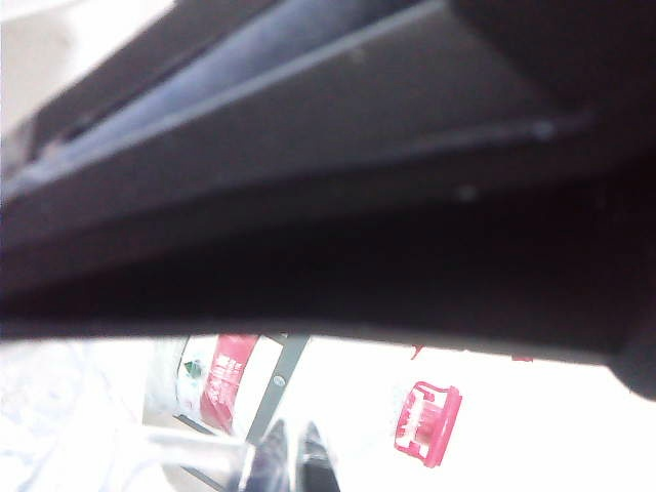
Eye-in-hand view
**What distance is the spot at (304, 138) from the camera at (cm)? Round it. Don't use digits.**
Four centimetres.

**How far back from the lens is the spot at (480, 73) (cm)? Round it. Don't use digits.**
Three centimetres.

**Estimate the real-world distance between the spot at (304, 138) and the spot at (301, 343). Measure in cm. Round it. Don't use digits.**
Forty-one centimetres.

**need distance the spot at (480, 73) to the spot at (441, 434)
Measure in cm. Round it. Don't use digits.**
Sixty-two centimetres.

**Give me the range from the camera to the spot at (301, 343). Measure in cm. Round it. Don't use digits.**
Forty-four centimetres.

**How long would a straight line from the spot at (357, 439) to the spot at (510, 17) be (cm)? Round it. Don't use digits.**
Sixty-five centimetres.

**Distance from camera to the spot at (441, 434): does it exceed 81 centimetres? Reply YES or NO.**
NO.

